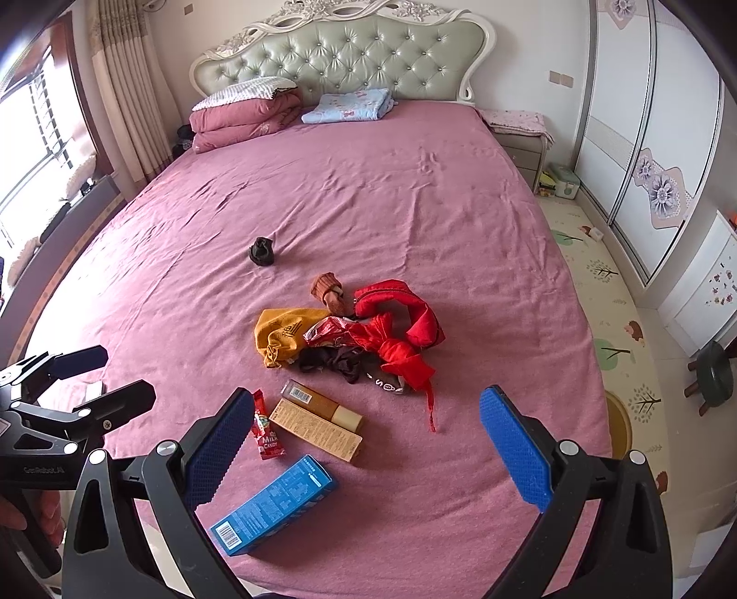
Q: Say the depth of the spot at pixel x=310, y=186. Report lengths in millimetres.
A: ~787 mm.
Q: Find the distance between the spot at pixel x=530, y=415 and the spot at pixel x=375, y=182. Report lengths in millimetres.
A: ~704 mm.
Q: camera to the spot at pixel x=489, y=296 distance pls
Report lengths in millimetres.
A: ~477 mm.
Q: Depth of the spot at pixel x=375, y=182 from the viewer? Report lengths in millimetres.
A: ~761 mm.
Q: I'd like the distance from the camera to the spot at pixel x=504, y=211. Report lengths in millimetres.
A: ~630 mm.
